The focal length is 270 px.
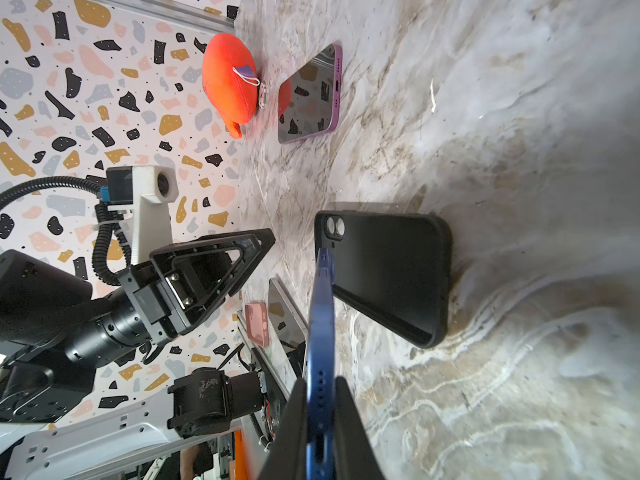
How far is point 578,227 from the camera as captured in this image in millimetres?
100

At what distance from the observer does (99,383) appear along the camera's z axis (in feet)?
2.153

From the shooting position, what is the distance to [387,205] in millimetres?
194

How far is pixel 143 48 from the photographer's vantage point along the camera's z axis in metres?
0.653

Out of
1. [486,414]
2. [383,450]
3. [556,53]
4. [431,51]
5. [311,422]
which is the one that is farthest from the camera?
[383,450]

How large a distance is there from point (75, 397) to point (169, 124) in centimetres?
62.3

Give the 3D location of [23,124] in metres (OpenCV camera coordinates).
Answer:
(-0.631, -0.231, 0.574)

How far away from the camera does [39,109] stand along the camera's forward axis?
582 mm

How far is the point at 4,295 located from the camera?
0.619ft

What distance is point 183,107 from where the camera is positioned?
70.1cm

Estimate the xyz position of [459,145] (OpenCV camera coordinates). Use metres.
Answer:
(0.074, -0.047, 0.141)

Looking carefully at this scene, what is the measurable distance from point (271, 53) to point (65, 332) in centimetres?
42.3

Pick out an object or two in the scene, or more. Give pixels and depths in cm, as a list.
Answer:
- black phone case [391,270]: 18.7 cm
- blue phone [322,324]: 7.8 cm

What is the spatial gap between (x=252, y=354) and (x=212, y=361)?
0.277 m

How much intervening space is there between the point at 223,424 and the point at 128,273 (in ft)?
1.120

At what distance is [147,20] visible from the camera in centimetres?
65.0

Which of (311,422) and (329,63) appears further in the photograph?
(329,63)

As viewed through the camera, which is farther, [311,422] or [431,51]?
[431,51]
